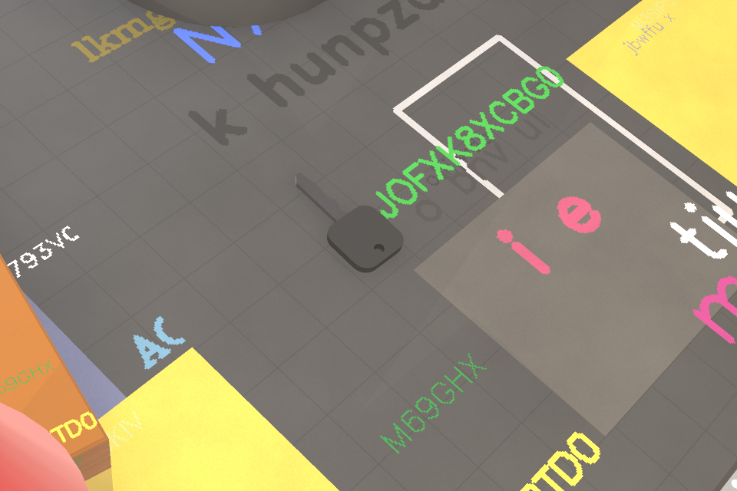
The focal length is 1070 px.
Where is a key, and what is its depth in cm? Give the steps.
Location: (355, 230)
Edges: (295, 175), (388, 259)
Span in pixels = sqrt((388 - 295)^2 + (259 - 175)^2) = 125 px
Real span ≈ 4.9 cm
Depth = focal length * real span / span in pixels = 1070 * 4.9 / 125 = 41.9 cm
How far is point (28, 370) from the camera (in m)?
0.281
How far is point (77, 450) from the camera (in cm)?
27.1
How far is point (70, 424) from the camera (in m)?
0.274
